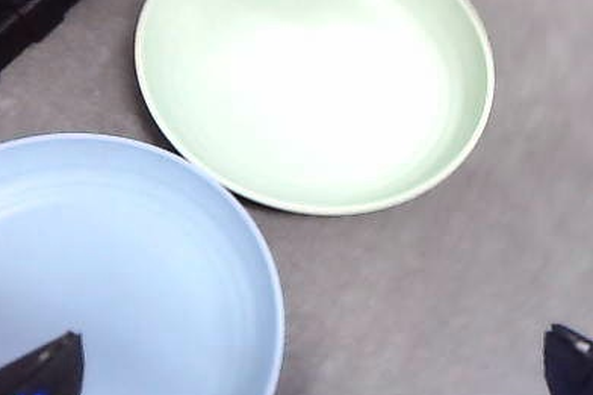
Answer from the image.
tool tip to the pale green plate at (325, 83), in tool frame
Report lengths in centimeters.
right: 0.6cm; up: 0.1cm; forward: 29.3cm

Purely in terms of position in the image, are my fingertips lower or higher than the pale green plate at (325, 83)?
lower

